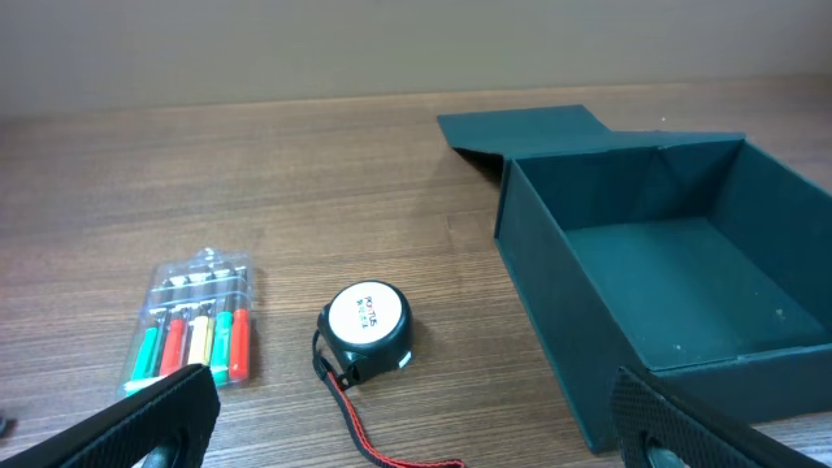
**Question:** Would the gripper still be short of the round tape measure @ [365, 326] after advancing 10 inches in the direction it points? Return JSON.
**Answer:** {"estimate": false}

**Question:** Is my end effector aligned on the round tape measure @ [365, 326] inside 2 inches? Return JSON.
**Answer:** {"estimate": false}

